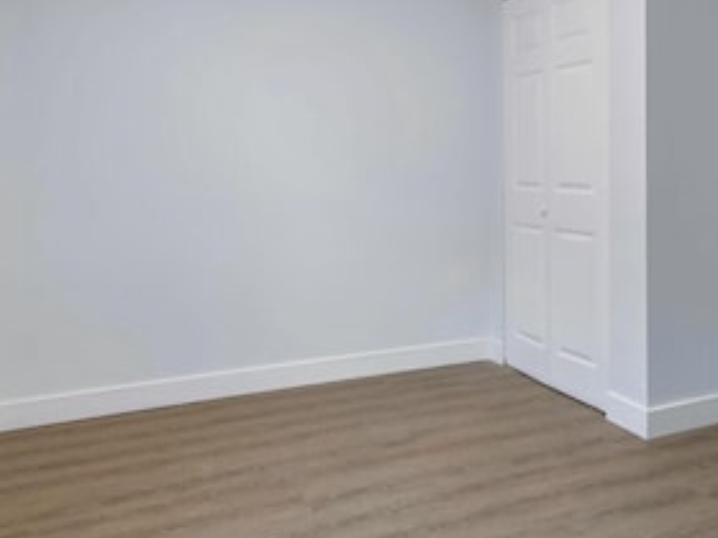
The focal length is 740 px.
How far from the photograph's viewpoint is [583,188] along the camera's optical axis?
358 cm

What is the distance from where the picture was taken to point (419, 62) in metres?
4.19

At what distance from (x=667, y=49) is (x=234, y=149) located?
2.23 meters

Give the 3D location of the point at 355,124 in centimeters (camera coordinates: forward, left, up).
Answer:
(412, 1, 83)

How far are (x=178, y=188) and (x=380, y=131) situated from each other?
1143 mm

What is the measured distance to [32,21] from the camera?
356 centimetres

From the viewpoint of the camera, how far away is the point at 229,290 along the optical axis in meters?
4.01

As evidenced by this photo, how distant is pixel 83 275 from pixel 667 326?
2769 millimetres

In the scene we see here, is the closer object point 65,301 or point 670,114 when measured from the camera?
point 670,114

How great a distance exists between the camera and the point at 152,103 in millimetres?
3772

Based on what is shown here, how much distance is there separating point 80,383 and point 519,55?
2.85 metres

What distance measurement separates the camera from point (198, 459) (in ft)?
10.7

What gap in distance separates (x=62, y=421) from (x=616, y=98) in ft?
9.92

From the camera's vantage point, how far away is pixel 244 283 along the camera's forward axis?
4.03m

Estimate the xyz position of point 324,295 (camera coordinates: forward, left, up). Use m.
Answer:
(4.18, 0.17, -0.13)

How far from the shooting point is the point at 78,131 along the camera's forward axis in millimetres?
3681

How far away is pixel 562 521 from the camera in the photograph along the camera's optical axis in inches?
100.0

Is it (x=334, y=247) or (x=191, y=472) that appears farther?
(x=334, y=247)

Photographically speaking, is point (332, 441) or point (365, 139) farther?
point (365, 139)

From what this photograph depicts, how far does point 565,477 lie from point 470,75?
2.44 meters

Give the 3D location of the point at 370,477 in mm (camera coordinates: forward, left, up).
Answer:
(2978, -64, -797)
